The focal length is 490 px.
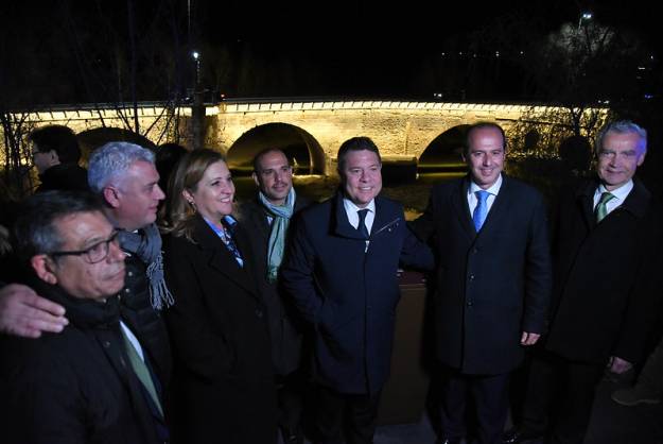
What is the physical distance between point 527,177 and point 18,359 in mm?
12942

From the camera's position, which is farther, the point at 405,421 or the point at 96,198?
the point at 405,421

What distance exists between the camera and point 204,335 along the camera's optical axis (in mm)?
2049

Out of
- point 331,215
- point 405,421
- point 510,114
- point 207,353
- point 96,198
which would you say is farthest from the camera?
point 510,114

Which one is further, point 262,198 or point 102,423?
point 262,198

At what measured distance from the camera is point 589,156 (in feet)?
35.2

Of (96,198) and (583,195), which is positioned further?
(583,195)

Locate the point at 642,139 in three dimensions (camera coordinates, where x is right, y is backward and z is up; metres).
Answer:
(1.53, -2.42, 0.40)

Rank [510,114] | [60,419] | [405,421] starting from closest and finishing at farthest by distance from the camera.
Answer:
[60,419] → [405,421] → [510,114]

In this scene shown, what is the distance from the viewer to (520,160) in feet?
43.5

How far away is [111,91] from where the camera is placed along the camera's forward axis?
13391 millimetres

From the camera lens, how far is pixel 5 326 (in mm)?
1336

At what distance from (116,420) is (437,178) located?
3019cm

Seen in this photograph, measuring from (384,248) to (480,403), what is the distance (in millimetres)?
1015

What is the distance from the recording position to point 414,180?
3030 cm

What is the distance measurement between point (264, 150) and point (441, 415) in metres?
1.81

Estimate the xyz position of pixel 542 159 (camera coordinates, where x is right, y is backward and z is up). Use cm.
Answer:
(531, -1241, 156)

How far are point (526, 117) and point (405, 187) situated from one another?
13911 mm

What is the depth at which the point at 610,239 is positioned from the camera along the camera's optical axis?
2.41 meters

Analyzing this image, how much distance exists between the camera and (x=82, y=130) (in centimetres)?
1992

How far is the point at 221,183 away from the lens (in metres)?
2.20

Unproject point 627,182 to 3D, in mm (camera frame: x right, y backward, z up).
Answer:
(1455, -2424, 196)

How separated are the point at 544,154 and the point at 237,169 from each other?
21.0 metres
